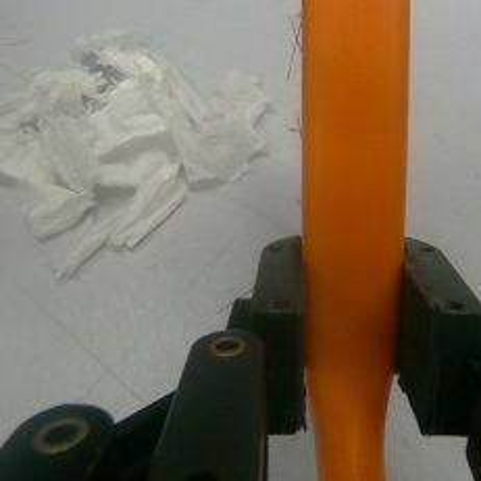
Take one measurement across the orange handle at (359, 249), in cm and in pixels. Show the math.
Real span ≈ 2.0 cm
Endpoints: (302, 249), (402, 249)
Span in pixels = 402 - 302 = 100 px
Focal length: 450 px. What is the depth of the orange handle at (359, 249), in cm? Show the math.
Distance = focal length * real span / span in pixels = 450 * 2.0 / 100 = 9.0 cm
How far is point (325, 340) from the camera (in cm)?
9.4
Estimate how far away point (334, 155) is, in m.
0.088
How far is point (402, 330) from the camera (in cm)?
9.2
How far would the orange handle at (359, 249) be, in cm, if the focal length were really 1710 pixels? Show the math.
Distance = focal length * real span / span in pixels = 1710 * 2.0 / 100 = 34.2 cm
